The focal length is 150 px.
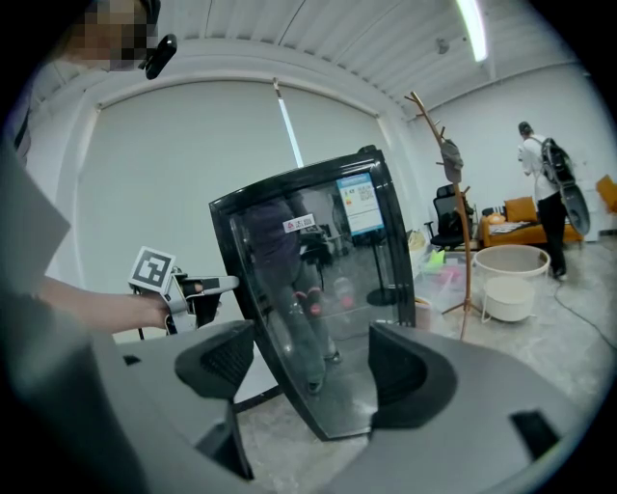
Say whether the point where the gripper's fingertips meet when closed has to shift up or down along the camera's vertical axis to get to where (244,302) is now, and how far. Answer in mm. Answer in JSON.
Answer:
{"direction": "down", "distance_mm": 66}

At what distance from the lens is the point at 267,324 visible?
308 millimetres

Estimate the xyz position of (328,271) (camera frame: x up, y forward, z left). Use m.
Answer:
(-0.046, 0.291, -0.039)

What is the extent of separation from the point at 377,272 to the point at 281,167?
1.070 metres

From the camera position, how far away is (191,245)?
0.735 m

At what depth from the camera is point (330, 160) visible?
25.1 centimetres

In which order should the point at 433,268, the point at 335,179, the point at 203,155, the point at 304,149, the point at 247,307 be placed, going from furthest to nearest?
1. the point at 433,268
2. the point at 304,149
3. the point at 203,155
4. the point at 247,307
5. the point at 335,179

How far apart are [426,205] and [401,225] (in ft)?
7.946

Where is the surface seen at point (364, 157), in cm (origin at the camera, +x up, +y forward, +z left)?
(17.9, 24.9, -11.0)

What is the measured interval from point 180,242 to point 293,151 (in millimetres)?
1067

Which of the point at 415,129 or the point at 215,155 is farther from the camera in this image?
the point at 415,129

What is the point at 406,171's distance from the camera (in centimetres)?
183.0

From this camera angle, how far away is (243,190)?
0.266 m

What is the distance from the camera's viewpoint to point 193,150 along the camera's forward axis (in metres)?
0.714

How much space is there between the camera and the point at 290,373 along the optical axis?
325mm

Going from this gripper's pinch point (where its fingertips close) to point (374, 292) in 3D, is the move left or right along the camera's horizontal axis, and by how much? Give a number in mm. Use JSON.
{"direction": "right", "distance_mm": 149}

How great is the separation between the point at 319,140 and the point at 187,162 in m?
1.139

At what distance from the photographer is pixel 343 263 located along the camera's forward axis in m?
0.287

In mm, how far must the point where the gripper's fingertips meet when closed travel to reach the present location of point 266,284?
212

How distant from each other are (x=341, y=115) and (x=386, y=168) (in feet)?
6.242

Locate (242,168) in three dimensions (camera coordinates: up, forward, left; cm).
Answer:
(56.2, 88.9, 46.5)

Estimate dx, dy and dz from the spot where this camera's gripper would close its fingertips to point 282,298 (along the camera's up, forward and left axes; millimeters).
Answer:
(-55, 198, 50)

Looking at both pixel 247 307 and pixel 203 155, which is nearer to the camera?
pixel 247 307

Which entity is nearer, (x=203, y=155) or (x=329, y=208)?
(x=329, y=208)

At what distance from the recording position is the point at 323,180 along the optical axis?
262mm

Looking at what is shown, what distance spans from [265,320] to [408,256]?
34.1cm

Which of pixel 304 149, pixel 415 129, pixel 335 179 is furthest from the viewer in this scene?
pixel 415 129
